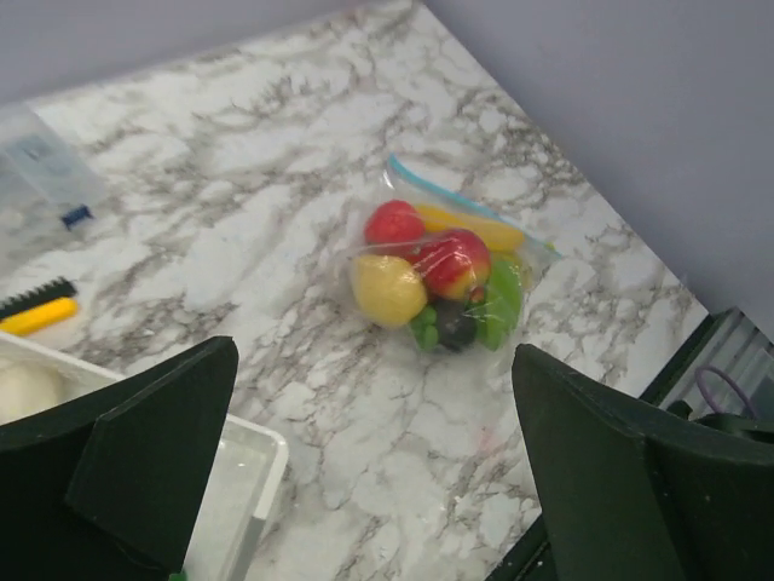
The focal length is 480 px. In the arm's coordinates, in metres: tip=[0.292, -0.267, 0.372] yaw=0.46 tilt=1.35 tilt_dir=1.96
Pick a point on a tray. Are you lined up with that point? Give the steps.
Tray: at (250, 459)
Spot straight below the gripper: (283, 474)
Gap right in the picture ≈ -0.033 m
Gap up in the picture ≈ 0.012 m
Picture right, in the arm's axes = (cos(yaw), sin(yaw)) = (cos(0.46), sin(0.46)) = (0.896, 0.444)
Picture up, in the arm's axes = (-sin(yaw), cos(yaw)) = (-0.444, 0.896)
Move = gap right × picture right + gap up × picture up = -0.033 × (0.896, 0.444) + 0.012 × (-0.444, 0.896) = (-0.035, -0.004) m
New position = tip + move = (0.292, -0.267) + (-0.035, -0.004) = (0.257, -0.271) m
Distance to move = √((-0.035)² + (-0.004)²) = 0.035 m
Lined up (within 0.02 m)? 0.035 ≥ 0.02, so no
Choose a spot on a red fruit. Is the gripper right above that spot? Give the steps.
Red fruit: at (452, 263)
Spot straight below the gripper: (283, 474)
Gap right in the picture ≈ 0.137 m
Gap up in the picture ≈ 0.188 m
Picture right, in the arm's axes = (cos(yaw), sin(yaw)) = (cos(0.46), sin(0.46)) = (0.896, 0.444)
Picture up, in the arm's axes = (-sin(yaw), cos(yaw)) = (-0.444, 0.896)
Move = gap right × picture right + gap up × picture up = 0.137 × (0.896, 0.444) + 0.188 × (-0.444, 0.896) = (0.039, 0.229) m
New position = tip + move = (0.292, -0.267) + (0.039, 0.229) = (0.331, -0.038) m
Distance to move = √(0.039² + 0.229²) = 0.232 m
Lined up (within 0.02 m)? 0.232 ≥ 0.02, so no
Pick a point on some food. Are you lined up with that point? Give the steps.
Food: at (388, 287)
Spot straight below the gripper: (283, 474)
Gap right in the picture ≈ 0.080 m
Gap up in the picture ≈ 0.169 m
Picture right, in the arm's axes = (cos(yaw), sin(yaw)) = (cos(0.46), sin(0.46)) = (0.896, 0.444)
Picture up, in the arm's axes = (-sin(yaw), cos(yaw)) = (-0.444, 0.896)
Move = gap right × picture right + gap up × picture up = 0.080 × (0.896, 0.444) + 0.169 × (-0.444, 0.896) = (-0.003, 0.187) m
New position = tip + move = (0.292, -0.267) + (-0.003, 0.187) = (0.289, -0.080) m
Distance to move = √((-0.003)² + 0.187²) = 0.187 m
Lined up (within 0.02 m)? 0.187 ≥ 0.02, so no
